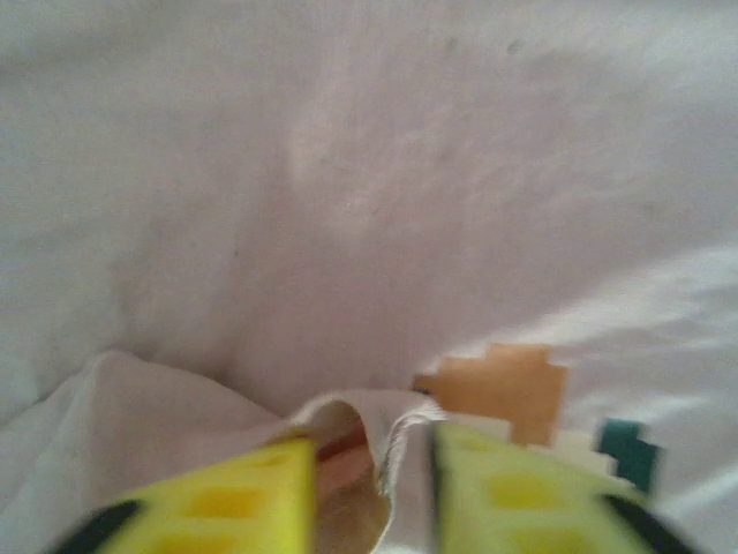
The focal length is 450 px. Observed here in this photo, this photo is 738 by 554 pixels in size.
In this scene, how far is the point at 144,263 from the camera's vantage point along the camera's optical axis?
0.148m

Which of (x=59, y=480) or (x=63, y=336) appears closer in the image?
(x=59, y=480)

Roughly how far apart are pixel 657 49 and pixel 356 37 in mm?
90

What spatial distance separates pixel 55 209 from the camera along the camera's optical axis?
0.481 ft

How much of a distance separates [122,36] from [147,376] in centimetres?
10.5

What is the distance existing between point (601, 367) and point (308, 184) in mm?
112

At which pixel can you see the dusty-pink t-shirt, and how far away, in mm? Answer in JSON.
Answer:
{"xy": [381, 186], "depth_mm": 142}

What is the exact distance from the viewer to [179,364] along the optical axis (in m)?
0.153

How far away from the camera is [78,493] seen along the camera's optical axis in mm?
128

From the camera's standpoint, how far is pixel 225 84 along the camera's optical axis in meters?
0.140

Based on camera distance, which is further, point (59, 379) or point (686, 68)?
point (59, 379)

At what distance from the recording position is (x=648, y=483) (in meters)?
0.153

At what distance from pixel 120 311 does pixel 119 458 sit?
48 mm

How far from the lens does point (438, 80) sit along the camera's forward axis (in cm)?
13.7

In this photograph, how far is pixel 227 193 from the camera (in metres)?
0.144

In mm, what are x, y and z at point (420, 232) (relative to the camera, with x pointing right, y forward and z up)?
(18, 144, 14)

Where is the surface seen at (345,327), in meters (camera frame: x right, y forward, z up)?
(-0.006, 0.149, -0.016)
